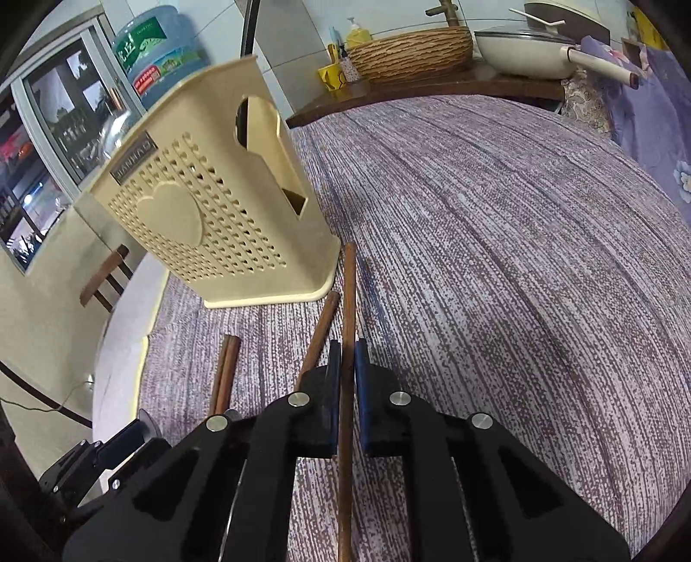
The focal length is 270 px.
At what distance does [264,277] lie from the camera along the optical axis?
0.567 ft

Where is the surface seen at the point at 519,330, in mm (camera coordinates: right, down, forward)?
(92, 27, 117)

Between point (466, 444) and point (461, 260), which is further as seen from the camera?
point (461, 260)

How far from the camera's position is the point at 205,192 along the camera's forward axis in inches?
4.56

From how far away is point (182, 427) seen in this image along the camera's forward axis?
0.148 metres

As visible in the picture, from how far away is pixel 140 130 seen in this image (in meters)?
0.083

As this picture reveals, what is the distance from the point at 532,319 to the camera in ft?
0.386

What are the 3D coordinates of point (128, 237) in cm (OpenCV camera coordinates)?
(-78.7, -15.1, 71.0)

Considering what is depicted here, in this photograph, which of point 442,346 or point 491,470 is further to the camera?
point 442,346

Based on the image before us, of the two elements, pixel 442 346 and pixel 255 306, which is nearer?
pixel 442 346

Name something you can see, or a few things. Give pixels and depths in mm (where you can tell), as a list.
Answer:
- single brown chopstick (349, 294): 151 mm
- white pan (531, 52)
- woven basket (410, 52)

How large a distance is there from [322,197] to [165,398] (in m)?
0.247

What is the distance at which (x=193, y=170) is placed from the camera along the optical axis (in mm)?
105

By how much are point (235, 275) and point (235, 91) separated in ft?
0.396

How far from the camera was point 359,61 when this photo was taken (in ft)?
1.791

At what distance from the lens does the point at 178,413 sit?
157mm

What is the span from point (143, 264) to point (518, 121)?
634mm

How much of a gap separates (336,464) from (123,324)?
36.4 centimetres
